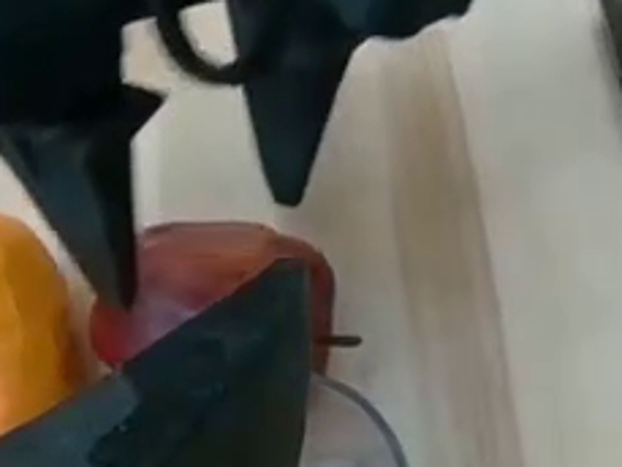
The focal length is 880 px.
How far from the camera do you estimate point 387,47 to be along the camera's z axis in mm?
357

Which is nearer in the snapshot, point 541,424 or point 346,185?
point 541,424

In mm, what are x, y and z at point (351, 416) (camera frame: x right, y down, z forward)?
(15, 63, 315)

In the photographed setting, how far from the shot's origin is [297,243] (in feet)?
0.974

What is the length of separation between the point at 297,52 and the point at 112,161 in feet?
0.292

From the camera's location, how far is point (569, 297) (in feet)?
1.034

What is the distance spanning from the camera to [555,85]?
13.42 inches

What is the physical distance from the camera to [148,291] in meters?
0.280

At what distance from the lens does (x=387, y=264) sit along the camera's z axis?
329mm

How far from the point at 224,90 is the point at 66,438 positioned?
0.995 ft

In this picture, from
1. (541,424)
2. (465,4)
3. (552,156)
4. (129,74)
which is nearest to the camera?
(465,4)

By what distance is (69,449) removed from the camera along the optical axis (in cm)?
6.6

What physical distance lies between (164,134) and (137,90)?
6.10 inches

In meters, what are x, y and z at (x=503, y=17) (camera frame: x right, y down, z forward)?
(0.080, -0.090, 0.354)

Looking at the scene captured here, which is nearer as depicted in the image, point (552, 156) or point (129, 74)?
point (552, 156)

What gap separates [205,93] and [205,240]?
95mm

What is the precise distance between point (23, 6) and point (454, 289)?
0.196 meters

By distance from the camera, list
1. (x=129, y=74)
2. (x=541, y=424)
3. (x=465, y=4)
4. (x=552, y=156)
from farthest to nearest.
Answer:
1. (x=129, y=74)
2. (x=552, y=156)
3. (x=541, y=424)
4. (x=465, y=4)

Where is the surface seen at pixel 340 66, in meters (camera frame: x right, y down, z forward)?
(0.010, -0.054, 0.282)

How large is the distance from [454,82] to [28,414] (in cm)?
19.4

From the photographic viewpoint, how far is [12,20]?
6.66 inches

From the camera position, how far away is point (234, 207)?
1.132 feet
